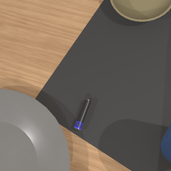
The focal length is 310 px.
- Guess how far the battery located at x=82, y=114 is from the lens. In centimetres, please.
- 44 centimetres
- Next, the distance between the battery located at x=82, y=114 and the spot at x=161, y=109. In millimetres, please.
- 110 millimetres
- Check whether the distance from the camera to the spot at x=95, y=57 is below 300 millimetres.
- nope
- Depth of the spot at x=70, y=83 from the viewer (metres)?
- 0.46 metres
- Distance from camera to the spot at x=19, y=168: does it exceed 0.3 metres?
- yep
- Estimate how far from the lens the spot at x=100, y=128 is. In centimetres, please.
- 44 centimetres
